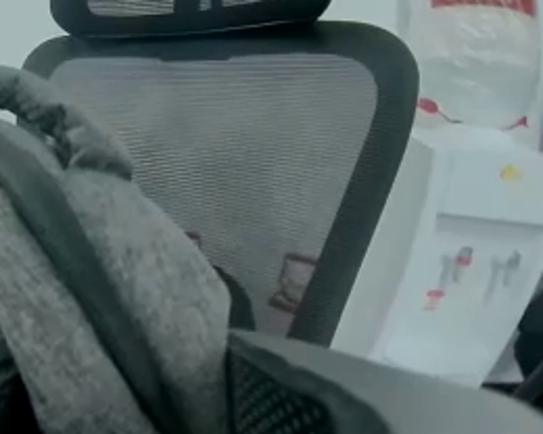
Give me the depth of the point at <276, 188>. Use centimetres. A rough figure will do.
36 cm from the camera.
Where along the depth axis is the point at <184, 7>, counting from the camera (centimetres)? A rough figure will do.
Depth: 33 cm.
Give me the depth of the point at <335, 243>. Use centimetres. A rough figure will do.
Roughly 35 cm.
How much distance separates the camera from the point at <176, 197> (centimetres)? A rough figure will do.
37 cm, roughly.
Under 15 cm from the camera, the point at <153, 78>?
no
